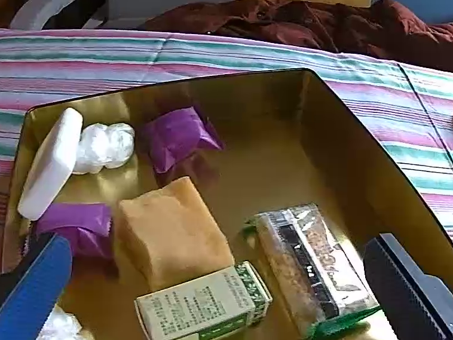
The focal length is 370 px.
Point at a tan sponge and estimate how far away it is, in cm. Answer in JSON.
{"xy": [172, 240], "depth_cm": 22.3}
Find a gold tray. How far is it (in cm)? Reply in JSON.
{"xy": [344, 123], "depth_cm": 31.0}
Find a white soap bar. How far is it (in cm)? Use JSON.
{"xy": [51, 162], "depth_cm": 22.5}
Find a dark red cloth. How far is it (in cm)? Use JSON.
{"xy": [338, 25], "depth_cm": 82.5}
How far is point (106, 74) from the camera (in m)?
0.431
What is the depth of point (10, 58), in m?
0.459
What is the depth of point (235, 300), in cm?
18.9
